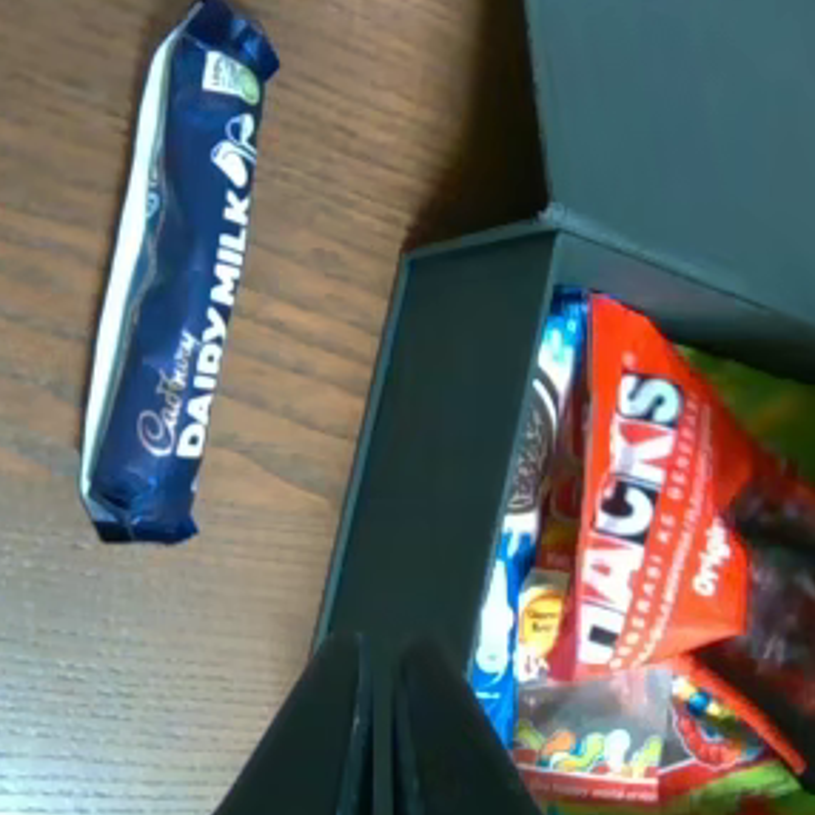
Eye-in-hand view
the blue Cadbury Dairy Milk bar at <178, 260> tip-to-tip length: 14.7 cm
